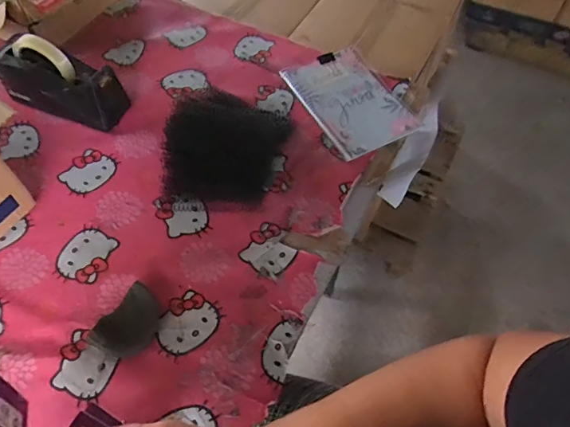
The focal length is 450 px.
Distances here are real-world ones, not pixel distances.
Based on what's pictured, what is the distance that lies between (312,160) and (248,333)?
303mm

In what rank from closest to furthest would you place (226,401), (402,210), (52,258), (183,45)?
(226,401)
(52,258)
(183,45)
(402,210)

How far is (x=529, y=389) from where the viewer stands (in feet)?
0.929

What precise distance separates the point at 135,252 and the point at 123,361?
15.4 centimetres

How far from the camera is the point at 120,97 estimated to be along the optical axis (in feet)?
2.412

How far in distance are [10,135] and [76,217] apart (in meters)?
0.208

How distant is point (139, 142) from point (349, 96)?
1.207ft

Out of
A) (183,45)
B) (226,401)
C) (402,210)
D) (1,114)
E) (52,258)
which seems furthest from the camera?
(402,210)

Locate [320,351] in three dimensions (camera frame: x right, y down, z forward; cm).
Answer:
(10.2, 40.5, 130.7)

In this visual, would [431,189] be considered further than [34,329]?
Yes

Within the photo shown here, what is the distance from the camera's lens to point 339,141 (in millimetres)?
738

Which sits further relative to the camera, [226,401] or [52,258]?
[52,258]

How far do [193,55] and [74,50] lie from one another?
21.5 cm

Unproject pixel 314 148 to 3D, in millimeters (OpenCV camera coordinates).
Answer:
(49, -107, 739)

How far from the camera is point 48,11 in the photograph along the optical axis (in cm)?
76.2

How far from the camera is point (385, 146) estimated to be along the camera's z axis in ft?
2.404

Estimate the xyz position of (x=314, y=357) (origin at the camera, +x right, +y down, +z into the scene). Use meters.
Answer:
(0.086, 0.421, 1.307)

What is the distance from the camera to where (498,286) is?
137.2 cm

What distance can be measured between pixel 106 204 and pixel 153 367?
26.2cm

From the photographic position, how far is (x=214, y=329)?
569 mm

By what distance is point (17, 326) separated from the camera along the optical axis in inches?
21.98

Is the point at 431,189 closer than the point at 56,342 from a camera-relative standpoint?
No

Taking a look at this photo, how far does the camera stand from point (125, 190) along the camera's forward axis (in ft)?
2.225
